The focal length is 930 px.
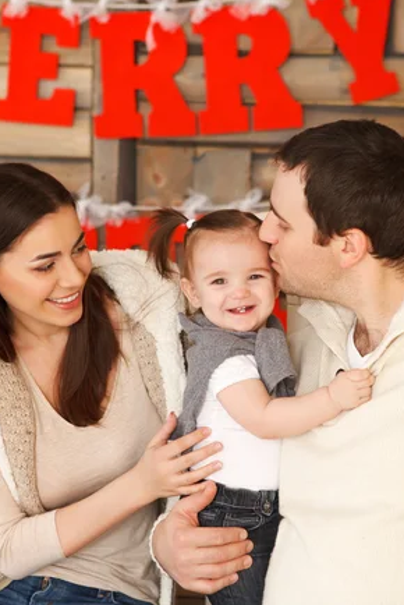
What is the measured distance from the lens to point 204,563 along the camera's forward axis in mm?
1715

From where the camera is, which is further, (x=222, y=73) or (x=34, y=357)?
(x=222, y=73)

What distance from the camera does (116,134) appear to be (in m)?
3.22

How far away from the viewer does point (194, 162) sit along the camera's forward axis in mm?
3276

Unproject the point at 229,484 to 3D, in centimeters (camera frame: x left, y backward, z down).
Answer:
(-5, -178, 35)

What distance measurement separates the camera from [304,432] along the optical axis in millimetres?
1729

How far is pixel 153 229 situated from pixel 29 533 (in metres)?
0.71

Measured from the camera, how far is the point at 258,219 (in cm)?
188

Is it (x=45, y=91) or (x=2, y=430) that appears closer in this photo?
(x=2, y=430)

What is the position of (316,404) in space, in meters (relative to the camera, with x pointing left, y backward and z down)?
(-0.20, -1.63, 0.18)

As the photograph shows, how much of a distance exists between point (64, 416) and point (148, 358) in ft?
0.68

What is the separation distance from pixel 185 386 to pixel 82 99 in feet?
5.54

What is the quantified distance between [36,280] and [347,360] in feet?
2.07

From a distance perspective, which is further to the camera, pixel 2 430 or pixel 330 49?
pixel 330 49

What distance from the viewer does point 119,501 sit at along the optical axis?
180 centimetres

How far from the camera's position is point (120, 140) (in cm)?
326

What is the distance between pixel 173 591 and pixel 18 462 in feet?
1.36

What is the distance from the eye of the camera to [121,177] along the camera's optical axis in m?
3.26

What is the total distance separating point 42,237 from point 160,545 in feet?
2.12

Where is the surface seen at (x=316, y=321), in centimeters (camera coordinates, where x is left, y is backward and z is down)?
(-23, -182, 4)

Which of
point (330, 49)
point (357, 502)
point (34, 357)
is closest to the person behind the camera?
point (357, 502)

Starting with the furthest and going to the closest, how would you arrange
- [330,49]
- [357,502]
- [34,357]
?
[330,49] > [34,357] > [357,502]

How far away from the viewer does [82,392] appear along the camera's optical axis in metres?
1.92
